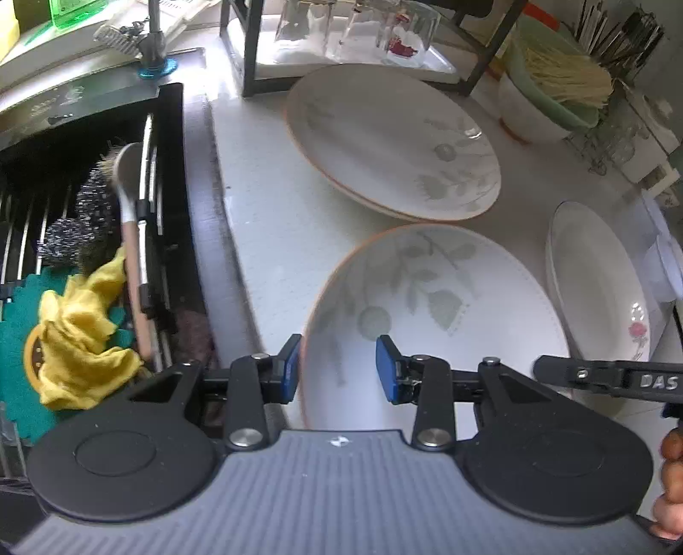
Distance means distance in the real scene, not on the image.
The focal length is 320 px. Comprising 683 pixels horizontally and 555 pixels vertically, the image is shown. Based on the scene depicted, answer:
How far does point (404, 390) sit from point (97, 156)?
327mm

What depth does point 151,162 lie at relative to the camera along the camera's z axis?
8.51 inches

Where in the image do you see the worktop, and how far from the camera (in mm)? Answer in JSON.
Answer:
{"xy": [265, 205], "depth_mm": 210}

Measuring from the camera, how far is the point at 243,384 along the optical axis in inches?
3.29

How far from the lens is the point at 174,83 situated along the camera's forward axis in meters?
0.243

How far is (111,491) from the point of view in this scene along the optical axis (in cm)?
3.5

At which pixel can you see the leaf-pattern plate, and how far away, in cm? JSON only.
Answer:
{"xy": [431, 299], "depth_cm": 20.4}

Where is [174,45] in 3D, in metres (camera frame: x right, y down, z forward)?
(-0.198, -0.267, 0.272)

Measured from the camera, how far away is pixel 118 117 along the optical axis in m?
0.222

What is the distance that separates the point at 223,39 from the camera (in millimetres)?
286

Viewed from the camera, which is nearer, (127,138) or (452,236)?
(452,236)

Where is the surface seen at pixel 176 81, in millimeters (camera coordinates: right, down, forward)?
(-162, -185, 245)

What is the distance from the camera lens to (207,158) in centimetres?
21.6

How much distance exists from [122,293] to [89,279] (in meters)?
0.036

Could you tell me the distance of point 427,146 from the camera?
0.280 m

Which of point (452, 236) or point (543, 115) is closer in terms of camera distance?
point (452, 236)

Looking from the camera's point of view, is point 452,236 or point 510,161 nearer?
point 452,236

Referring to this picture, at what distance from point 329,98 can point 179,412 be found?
0.855 feet

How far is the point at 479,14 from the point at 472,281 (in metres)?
0.382
